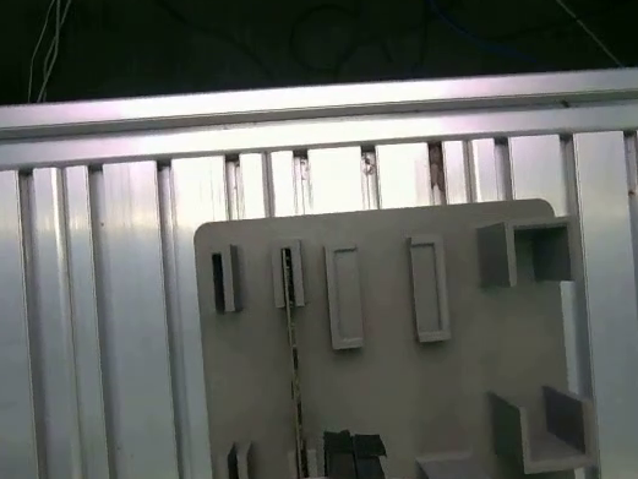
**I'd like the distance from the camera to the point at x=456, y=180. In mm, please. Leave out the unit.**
288

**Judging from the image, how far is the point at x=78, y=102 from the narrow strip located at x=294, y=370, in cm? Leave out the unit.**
19.8

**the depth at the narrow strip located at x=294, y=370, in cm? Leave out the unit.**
26.8

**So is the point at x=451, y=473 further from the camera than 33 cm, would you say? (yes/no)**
No

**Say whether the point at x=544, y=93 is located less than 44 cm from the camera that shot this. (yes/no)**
Yes

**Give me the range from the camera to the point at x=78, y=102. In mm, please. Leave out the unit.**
284

